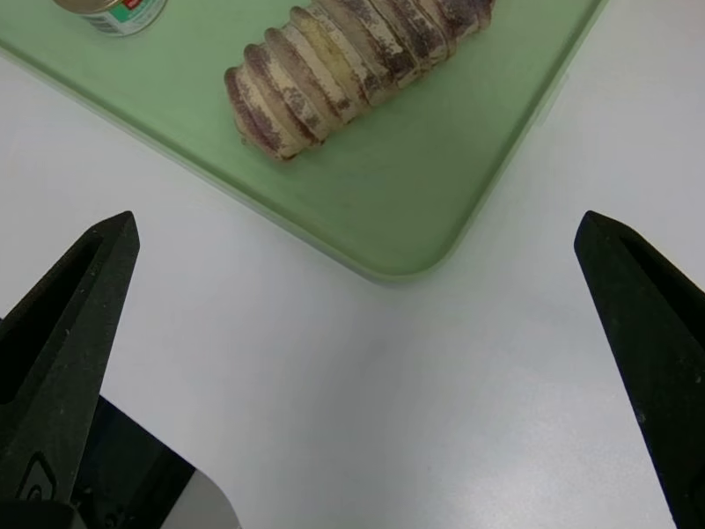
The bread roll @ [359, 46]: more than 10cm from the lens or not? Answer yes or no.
yes
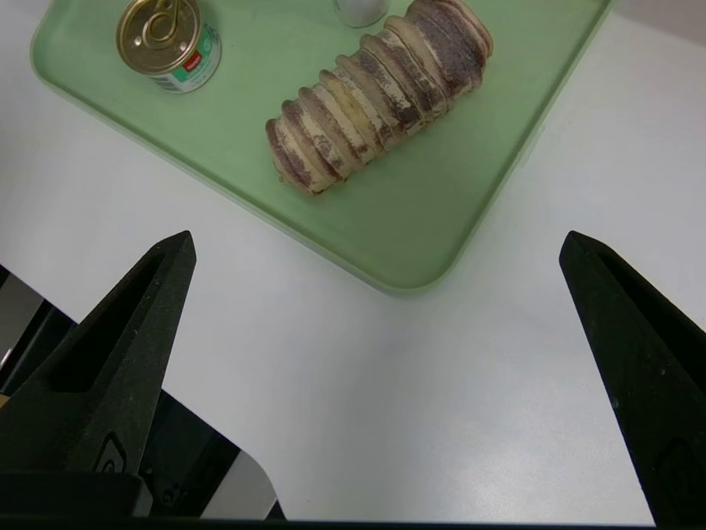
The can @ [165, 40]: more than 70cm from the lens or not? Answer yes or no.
no
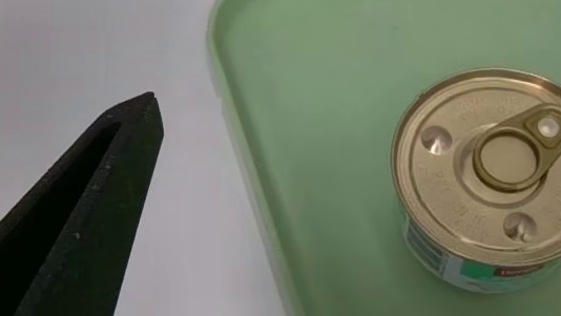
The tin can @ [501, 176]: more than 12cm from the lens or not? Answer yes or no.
yes
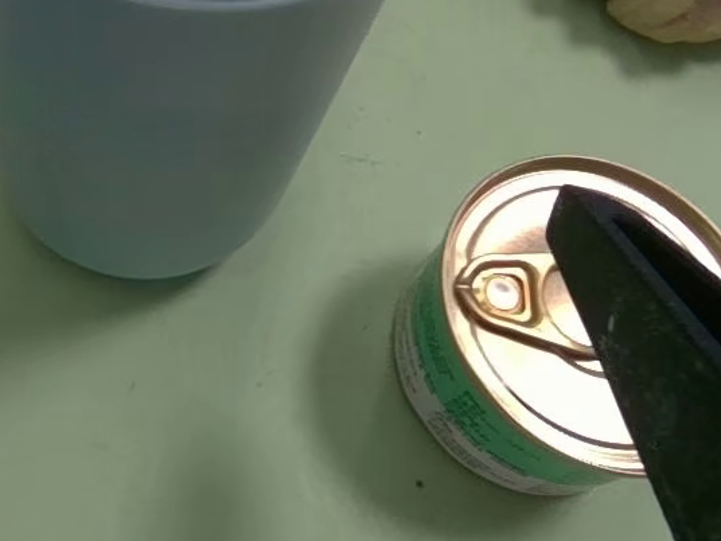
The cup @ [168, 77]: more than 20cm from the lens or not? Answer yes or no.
no
